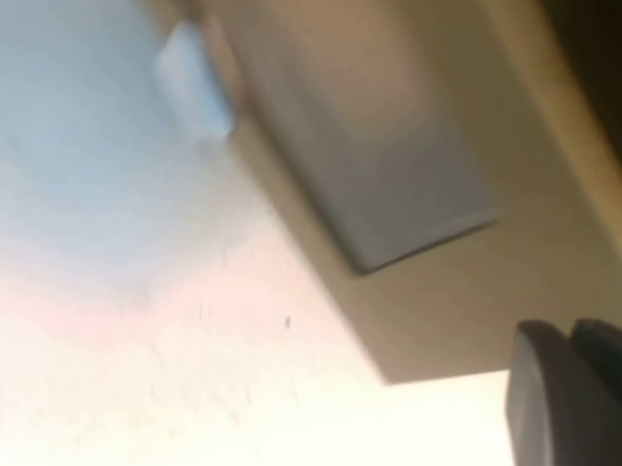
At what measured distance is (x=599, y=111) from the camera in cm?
15.1

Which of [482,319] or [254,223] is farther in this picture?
[254,223]

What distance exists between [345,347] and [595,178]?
0.977 ft

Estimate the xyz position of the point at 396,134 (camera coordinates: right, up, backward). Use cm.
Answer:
(2.5, 2.9, -19.0)

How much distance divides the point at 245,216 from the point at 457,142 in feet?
0.862

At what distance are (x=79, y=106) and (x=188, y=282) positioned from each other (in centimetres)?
12.1

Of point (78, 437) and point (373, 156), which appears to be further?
point (78, 437)

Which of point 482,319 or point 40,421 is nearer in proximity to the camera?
point 482,319

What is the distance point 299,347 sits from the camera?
0.413 meters

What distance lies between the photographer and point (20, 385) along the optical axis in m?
0.324

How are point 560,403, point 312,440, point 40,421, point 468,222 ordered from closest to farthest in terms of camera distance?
point 560,403
point 468,222
point 40,421
point 312,440

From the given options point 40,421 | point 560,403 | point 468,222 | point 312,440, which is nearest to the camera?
point 560,403

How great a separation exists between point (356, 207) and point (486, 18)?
8.6cm

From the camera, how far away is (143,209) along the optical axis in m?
0.387

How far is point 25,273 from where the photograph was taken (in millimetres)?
342

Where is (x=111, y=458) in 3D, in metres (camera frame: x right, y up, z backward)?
(-0.102, -0.116, -0.335)

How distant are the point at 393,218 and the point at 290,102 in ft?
0.173

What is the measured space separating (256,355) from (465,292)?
21.9 centimetres

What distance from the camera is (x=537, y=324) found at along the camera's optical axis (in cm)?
11.2

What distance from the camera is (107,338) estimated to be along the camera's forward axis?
353mm

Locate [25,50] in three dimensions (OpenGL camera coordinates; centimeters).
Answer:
(-16.4, 10.5, -38.0)

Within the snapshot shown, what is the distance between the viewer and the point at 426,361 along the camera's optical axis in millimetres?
234

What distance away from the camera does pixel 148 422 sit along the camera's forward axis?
35.1cm
